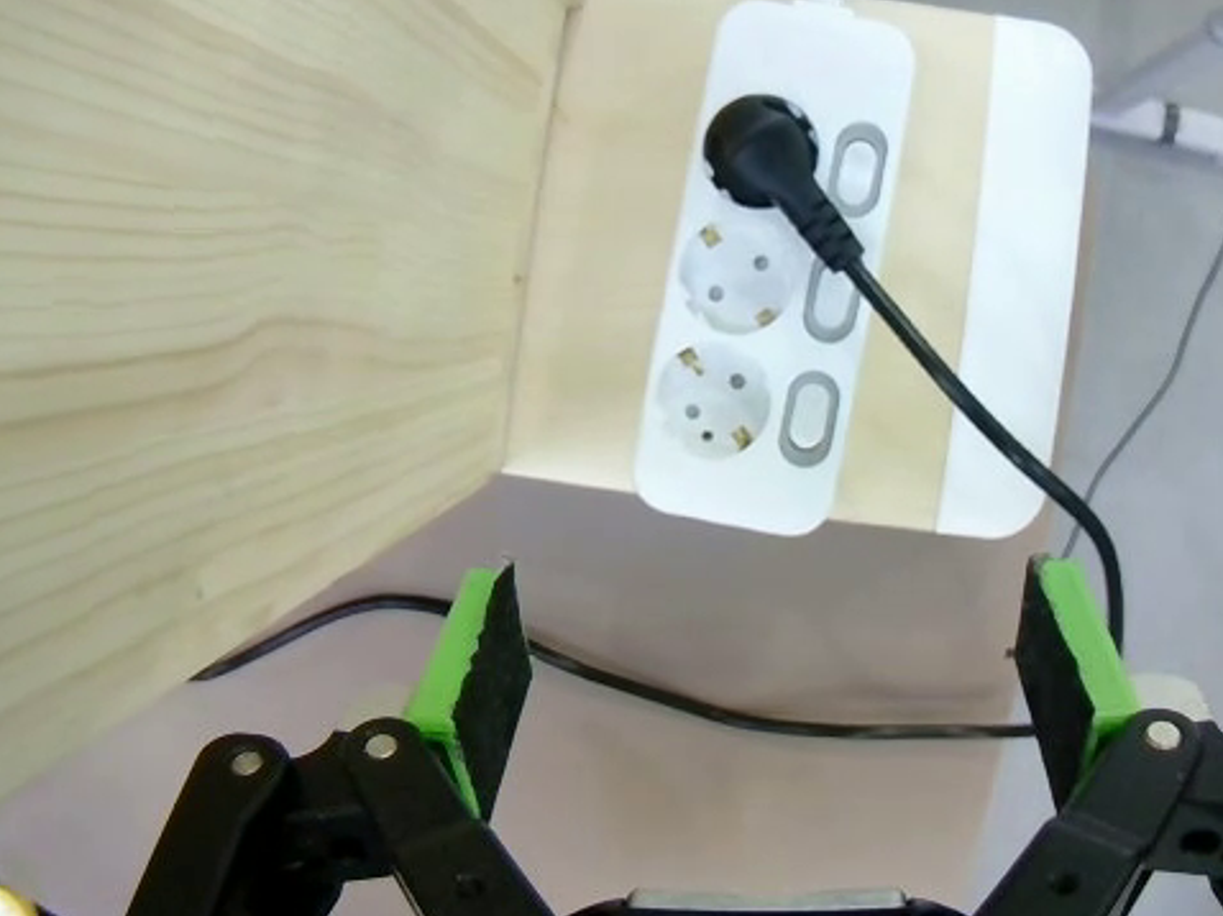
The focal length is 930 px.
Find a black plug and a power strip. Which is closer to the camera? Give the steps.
Black plug: pixel (761, 152), depth: about 25.9 cm
Power strip: pixel (761, 331), depth: about 30.5 cm
Compare the depths: 25.9 < 30.5
Closer: black plug
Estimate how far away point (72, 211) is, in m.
0.104
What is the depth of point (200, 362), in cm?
14.4
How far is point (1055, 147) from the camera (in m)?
0.339
